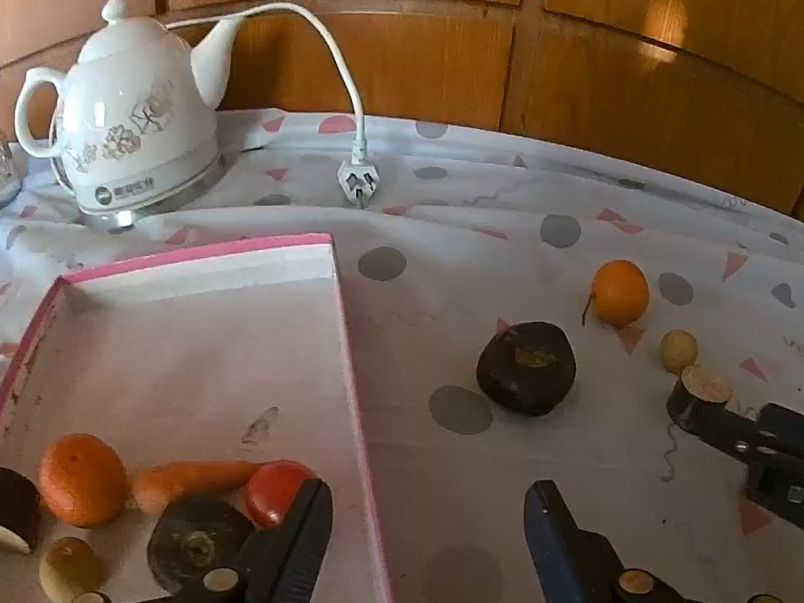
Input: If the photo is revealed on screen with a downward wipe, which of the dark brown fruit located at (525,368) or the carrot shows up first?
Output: the dark brown fruit
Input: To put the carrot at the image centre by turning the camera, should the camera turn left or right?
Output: left
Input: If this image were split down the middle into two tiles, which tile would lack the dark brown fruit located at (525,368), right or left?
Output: left
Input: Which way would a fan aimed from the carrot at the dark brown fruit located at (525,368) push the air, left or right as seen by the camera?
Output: right
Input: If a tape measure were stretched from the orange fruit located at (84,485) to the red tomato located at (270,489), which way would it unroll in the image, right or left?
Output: right
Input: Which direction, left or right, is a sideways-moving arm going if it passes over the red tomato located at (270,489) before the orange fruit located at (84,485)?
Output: left
